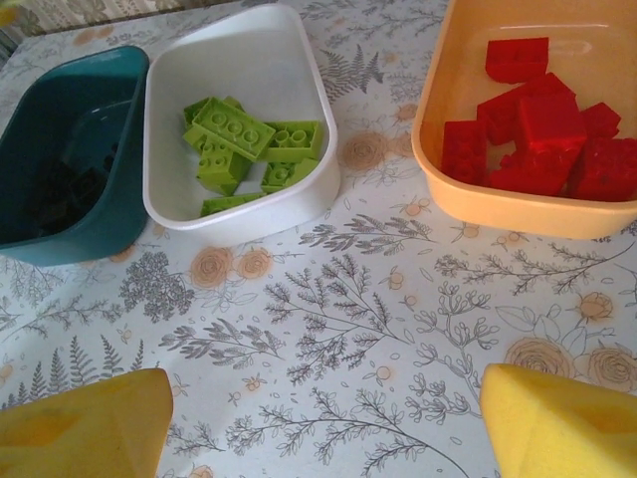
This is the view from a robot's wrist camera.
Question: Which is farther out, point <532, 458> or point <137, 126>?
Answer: point <137, 126>

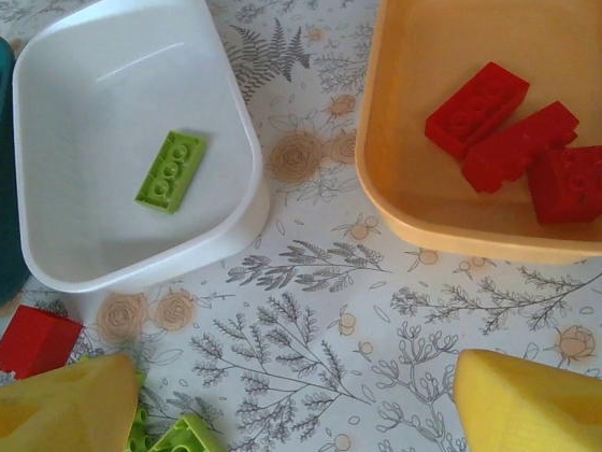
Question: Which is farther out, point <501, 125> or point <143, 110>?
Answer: point <143, 110>

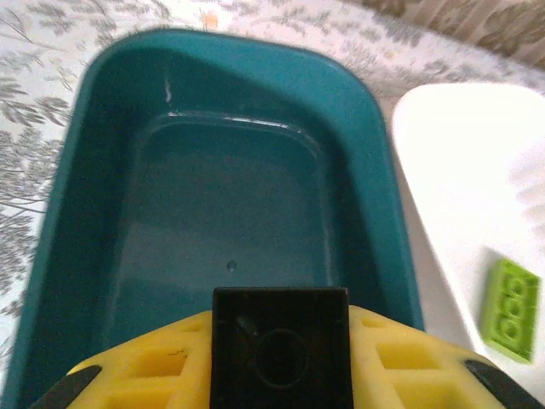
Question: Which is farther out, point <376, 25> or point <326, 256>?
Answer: point <376, 25>

